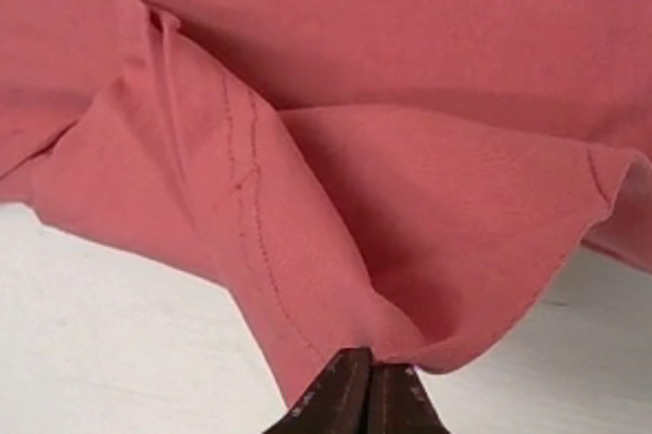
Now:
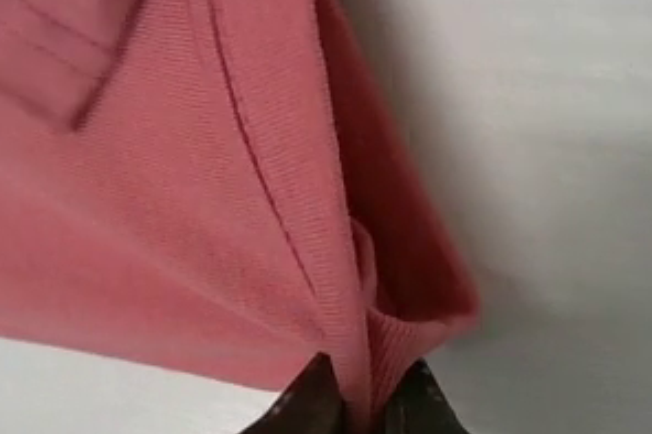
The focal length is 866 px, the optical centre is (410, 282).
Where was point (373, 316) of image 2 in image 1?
moved
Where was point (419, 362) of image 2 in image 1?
on the gripper
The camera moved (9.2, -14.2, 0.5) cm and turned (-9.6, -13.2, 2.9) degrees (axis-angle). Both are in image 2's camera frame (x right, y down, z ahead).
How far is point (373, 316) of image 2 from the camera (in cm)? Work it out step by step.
In image 1: it moved, so can't triangulate
Estimated depth ≈ 12.7 cm
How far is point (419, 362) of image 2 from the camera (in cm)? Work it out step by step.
In image 1: it moves with the camera, so can't triangulate
Estimated depth ≈ 13.6 cm
